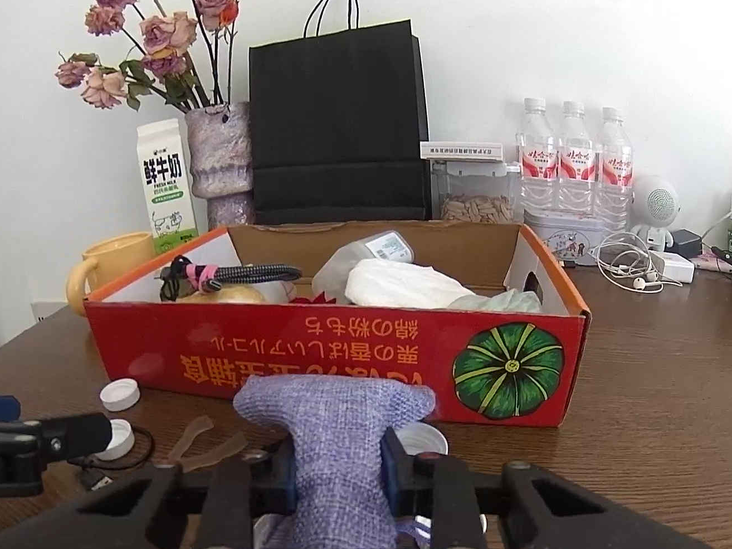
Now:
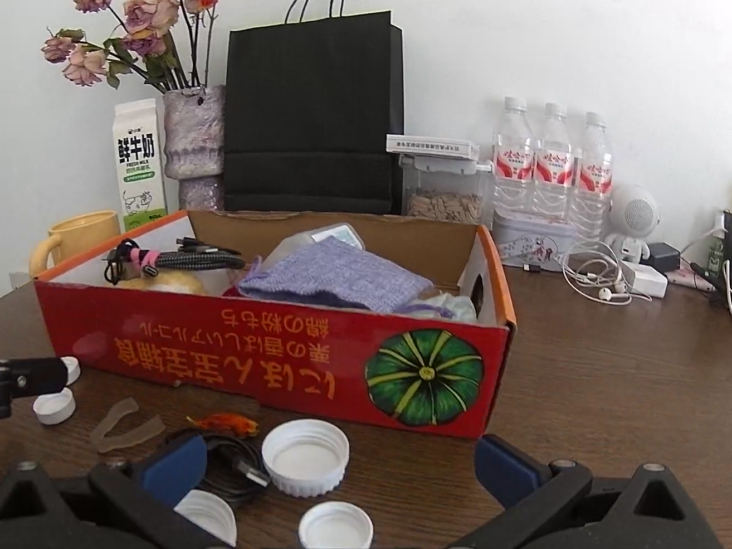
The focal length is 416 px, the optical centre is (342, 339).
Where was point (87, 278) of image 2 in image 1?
[140, 297]
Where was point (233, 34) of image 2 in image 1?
[252, 51]
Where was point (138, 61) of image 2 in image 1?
[155, 82]
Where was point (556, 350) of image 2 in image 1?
[607, 339]
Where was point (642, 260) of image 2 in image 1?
[667, 248]
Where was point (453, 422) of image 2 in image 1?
[535, 412]
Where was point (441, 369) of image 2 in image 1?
[525, 361]
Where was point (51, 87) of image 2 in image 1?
[66, 113]
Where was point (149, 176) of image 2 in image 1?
[178, 197]
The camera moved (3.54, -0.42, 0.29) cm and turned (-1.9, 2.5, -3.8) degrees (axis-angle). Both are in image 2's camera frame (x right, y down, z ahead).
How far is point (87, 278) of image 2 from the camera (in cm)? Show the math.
Match in image 1: (140, 297)
Lens distortion: too large to triangulate
Depth ≈ 30.2 cm
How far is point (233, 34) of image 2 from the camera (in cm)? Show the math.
Match in image 1: (252, 51)
Lens distortion: too large to triangulate
Depth ≈ 47.6 cm
